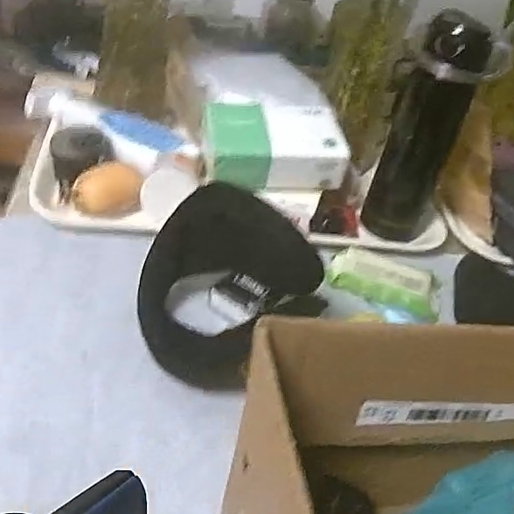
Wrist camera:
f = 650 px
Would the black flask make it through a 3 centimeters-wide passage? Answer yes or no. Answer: No.
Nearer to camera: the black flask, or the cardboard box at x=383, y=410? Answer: cardboard box
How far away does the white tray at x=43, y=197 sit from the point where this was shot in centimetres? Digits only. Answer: 56.8
